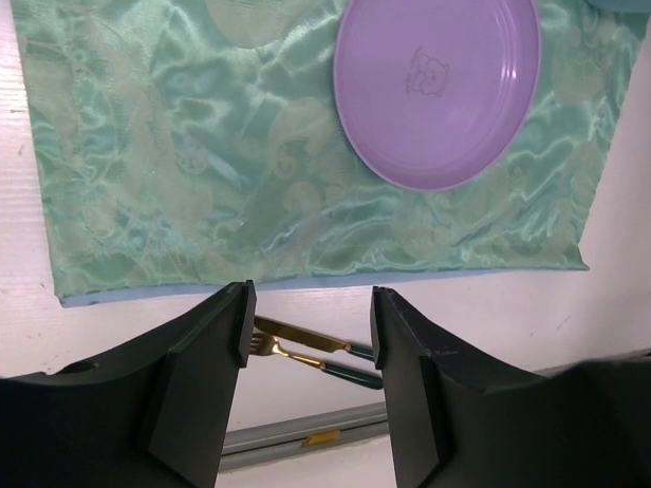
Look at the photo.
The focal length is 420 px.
Is the spot at (375, 71) in excess of 16 cm from the lens? True or false?
True

which one is more distant the spot at (199, 465) or the spot at (586, 51)
The spot at (586, 51).

Tell me how far into the scene the spot at (200, 348) sits, measured from the camera.
Depth: 9.9 cm.

How far is the spot at (200, 348) located from the spot at (586, 51)?
Straight line: 47.2 cm.

distance from camera to the spot at (464, 321)?
Estimated at 48.0 cm.

Which is further off, the spot at (171, 42) or the spot at (416, 70)?
The spot at (416, 70) is further.

